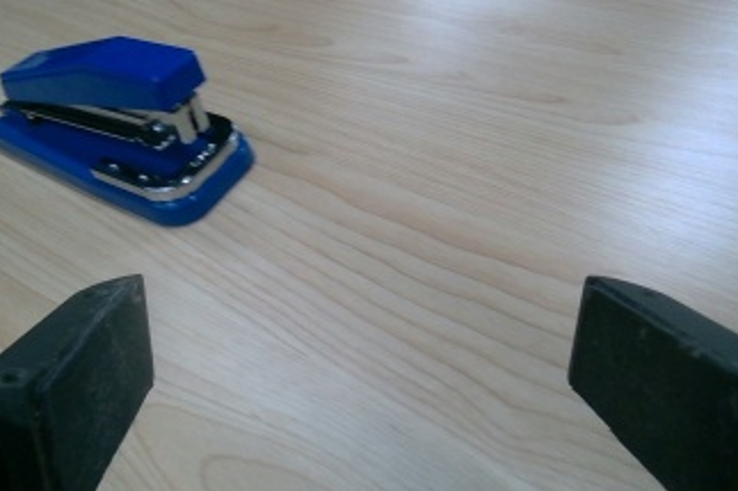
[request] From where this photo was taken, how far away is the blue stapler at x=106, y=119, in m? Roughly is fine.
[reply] Maybe 0.21 metres.
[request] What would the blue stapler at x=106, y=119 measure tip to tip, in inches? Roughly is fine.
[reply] 4 inches end to end.
